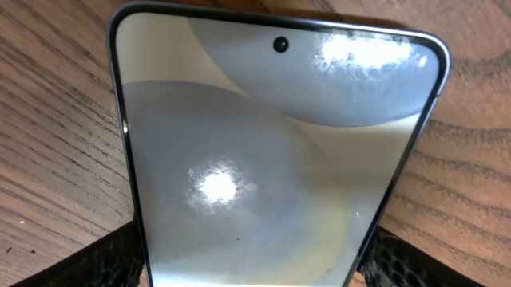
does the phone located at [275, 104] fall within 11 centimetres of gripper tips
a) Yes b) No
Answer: a
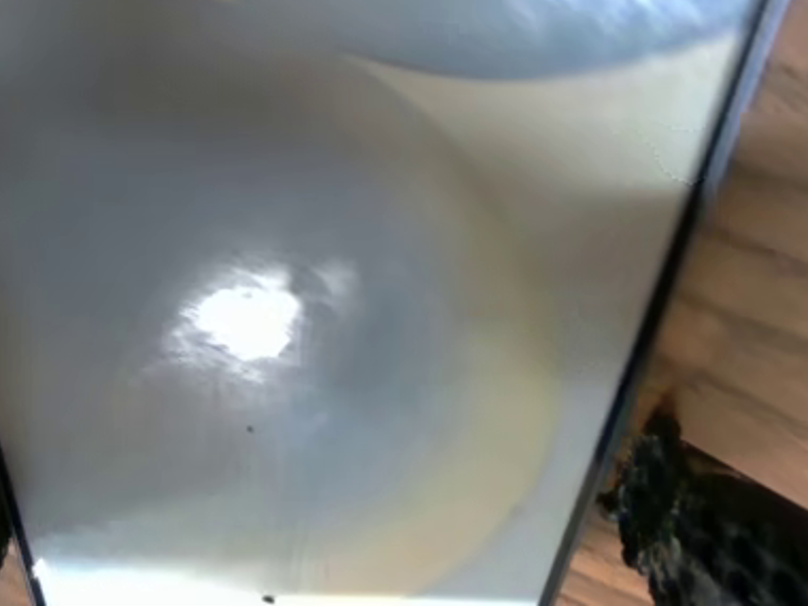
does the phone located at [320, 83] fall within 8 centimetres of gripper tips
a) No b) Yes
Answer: b
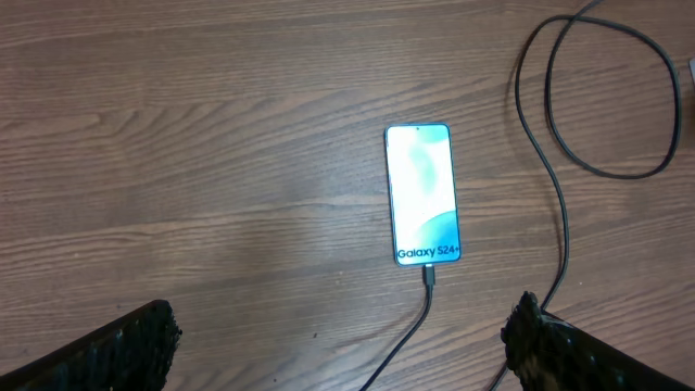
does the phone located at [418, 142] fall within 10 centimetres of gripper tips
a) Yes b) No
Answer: b
